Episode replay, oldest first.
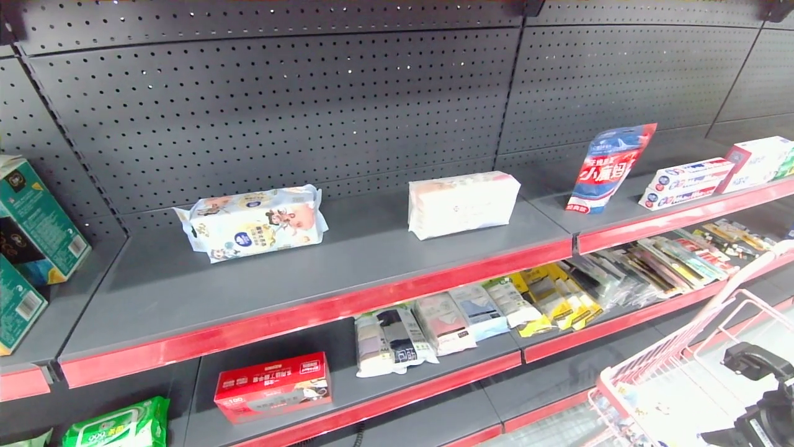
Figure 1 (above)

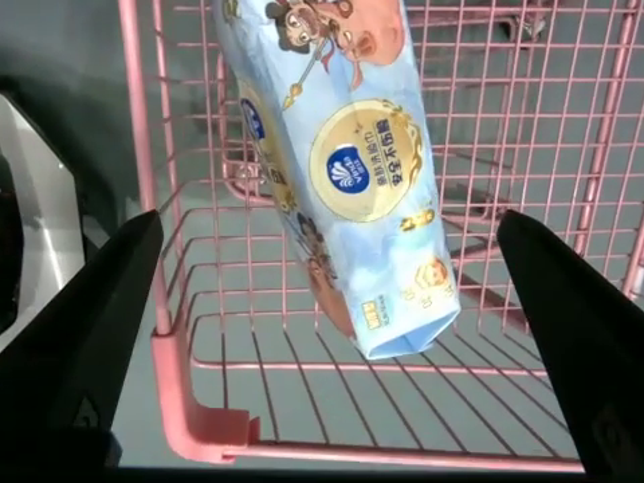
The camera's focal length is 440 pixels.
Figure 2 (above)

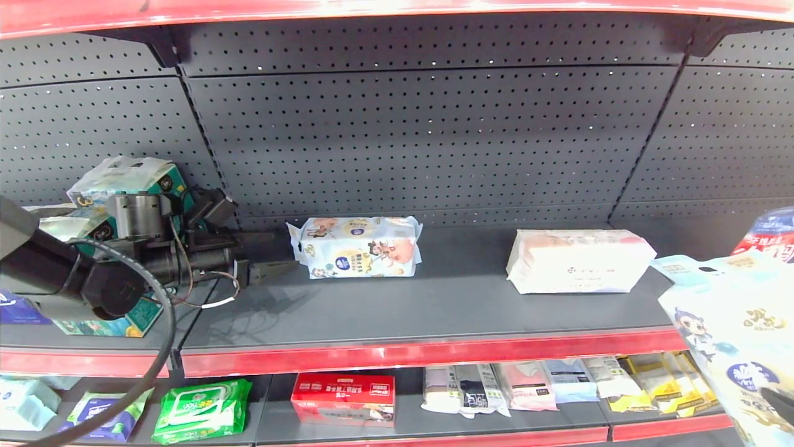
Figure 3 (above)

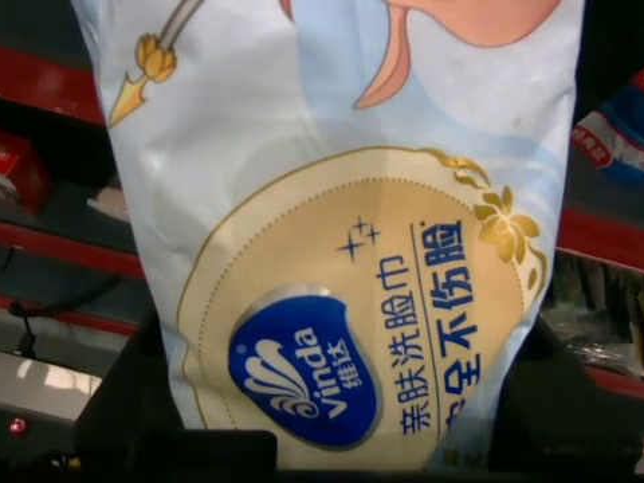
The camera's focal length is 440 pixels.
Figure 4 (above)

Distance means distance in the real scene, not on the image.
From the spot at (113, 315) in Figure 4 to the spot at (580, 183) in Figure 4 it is 38 inches.
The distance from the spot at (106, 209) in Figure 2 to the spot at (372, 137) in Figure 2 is 33 inches.
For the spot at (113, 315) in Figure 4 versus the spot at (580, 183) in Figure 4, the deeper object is the spot at (113, 315) in Figure 4.
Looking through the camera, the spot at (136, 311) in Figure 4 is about 40 inches away.
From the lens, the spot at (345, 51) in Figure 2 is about 8 inches away.
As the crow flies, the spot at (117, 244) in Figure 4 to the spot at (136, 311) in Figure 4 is 15 inches.
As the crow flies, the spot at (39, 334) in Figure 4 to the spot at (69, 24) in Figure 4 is 38 inches.
